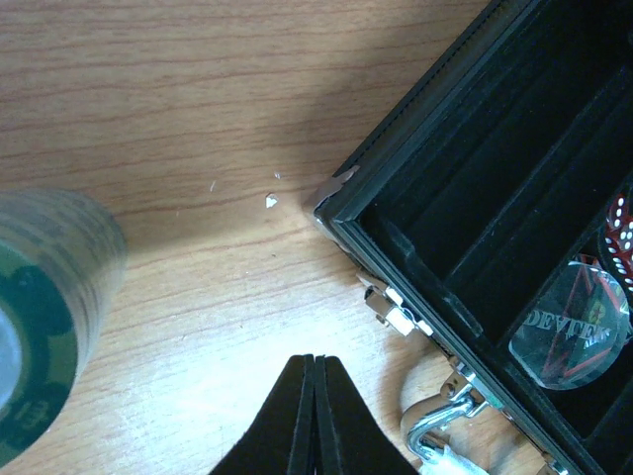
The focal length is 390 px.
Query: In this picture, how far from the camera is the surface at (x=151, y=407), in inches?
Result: Depth: 5.2 inches.
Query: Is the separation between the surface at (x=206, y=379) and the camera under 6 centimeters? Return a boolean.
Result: false
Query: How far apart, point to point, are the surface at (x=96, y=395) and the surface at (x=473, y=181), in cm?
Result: ~15.5 centimeters
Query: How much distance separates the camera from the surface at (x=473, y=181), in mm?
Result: Maybe 152 millimeters.
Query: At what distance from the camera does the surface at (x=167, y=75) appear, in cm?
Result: Estimated at 11.5 centimeters.
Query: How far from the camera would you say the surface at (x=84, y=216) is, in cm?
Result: The camera is 9.1 centimeters from the surface at (x=84, y=216).
